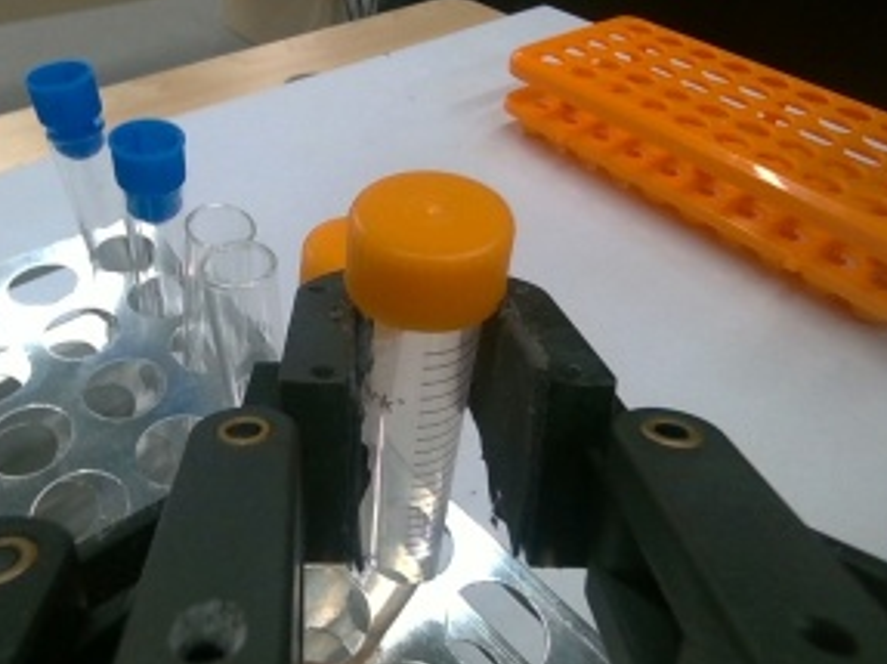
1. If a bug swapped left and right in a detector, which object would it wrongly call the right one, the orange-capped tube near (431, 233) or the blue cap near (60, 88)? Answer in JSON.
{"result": "the blue cap"}
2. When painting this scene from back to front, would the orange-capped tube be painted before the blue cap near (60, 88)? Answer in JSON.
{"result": "no"}
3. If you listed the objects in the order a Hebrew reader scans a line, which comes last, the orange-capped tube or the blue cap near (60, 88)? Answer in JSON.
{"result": "the blue cap"}
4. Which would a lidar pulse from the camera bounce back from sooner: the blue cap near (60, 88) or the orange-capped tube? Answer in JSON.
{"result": "the orange-capped tube"}
